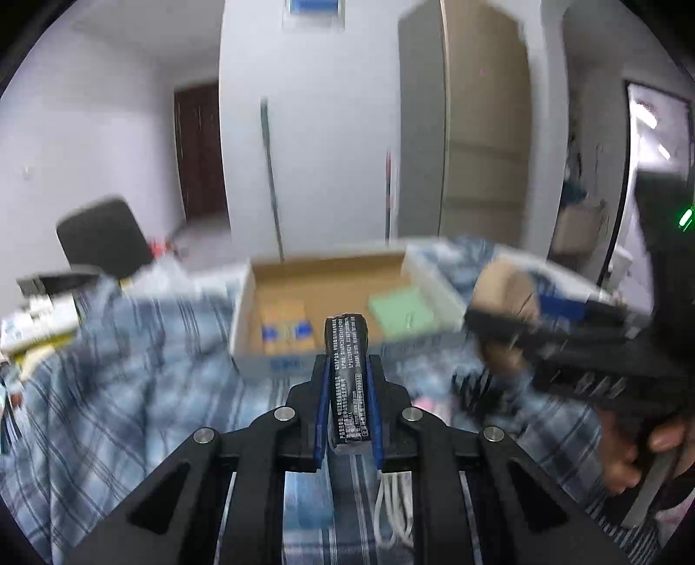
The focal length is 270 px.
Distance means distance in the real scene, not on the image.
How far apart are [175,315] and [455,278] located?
0.392 metres

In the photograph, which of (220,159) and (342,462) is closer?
(342,462)

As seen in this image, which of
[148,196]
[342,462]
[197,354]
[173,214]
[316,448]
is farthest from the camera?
[173,214]

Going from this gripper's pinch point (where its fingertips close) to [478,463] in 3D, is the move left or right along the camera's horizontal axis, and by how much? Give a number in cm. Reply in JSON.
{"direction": "right", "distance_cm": 3.8}

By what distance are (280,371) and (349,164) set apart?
4.317 ft

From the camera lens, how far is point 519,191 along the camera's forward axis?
106.0 cm

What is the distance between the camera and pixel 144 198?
7.215 feet

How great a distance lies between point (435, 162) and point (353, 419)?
1.159 m

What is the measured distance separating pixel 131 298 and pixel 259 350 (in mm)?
190

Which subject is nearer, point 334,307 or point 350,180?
point 334,307

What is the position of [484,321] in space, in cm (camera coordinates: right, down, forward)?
(7.6, 1.6, 13.4)

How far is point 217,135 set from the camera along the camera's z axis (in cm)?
304.2

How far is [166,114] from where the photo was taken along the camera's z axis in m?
2.434

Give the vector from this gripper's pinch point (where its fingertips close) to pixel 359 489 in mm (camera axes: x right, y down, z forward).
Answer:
(9, 103, 20)

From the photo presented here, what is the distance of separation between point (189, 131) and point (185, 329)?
4.144 metres

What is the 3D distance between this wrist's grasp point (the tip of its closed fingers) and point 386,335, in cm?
16.9

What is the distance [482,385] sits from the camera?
0.213 m

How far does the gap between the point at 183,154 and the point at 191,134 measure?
0.328m

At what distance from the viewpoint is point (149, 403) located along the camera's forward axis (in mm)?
191

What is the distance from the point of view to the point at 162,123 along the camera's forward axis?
2.362 m

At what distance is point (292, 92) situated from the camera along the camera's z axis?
3.415 ft

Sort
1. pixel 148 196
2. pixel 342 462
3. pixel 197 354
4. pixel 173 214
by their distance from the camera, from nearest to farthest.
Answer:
pixel 342 462 → pixel 197 354 → pixel 148 196 → pixel 173 214

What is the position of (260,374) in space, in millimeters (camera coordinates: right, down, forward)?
(-81, 76, 234)

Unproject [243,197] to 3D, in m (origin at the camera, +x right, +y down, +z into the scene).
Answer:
(-0.540, -0.501, 1.257)

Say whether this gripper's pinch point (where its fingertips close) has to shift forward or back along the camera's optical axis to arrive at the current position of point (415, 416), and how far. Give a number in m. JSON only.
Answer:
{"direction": "back", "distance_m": 0.055}

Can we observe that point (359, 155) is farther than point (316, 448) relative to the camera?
Yes

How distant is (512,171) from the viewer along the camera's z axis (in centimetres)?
98.6
